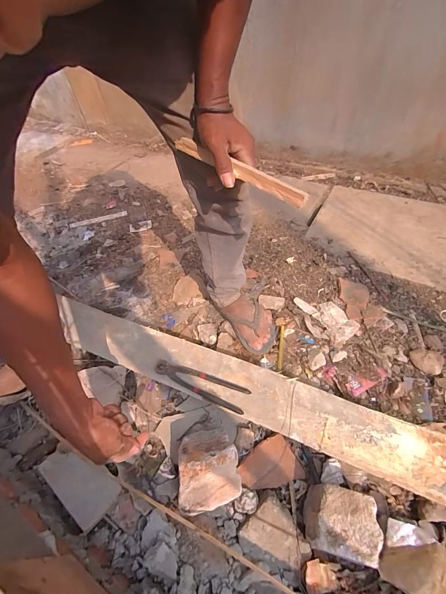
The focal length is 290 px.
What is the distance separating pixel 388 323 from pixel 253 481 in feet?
1.913

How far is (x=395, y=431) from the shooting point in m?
0.571

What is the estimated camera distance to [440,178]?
4.305 ft

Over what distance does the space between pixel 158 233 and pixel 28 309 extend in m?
0.877

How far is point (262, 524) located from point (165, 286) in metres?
0.686

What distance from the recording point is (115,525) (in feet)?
1.870

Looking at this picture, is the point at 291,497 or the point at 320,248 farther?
the point at 320,248

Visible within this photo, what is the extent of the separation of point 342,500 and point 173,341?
467 mm

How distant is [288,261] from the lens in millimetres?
1051

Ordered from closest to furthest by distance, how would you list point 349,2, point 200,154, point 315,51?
point 200,154, point 349,2, point 315,51

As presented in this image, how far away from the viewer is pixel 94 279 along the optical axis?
101.6 centimetres

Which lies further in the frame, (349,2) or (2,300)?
(349,2)

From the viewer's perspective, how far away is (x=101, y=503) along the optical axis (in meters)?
0.570

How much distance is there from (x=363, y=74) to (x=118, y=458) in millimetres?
1539

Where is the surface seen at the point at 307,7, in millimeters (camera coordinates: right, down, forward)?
(314, -1073, 1091)

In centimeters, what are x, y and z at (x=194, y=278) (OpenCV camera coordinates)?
(-9.4, -6.0, 96.6)

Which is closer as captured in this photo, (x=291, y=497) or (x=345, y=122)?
(x=291, y=497)

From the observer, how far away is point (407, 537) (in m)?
0.496

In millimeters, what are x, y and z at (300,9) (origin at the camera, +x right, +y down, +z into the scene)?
(291, -1076, 1100)

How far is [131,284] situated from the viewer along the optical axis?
99.5 centimetres

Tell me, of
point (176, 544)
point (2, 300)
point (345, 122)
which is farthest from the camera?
point (345, 122)

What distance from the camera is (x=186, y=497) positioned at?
507 millimetres

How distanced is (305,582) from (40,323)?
60.3 cm
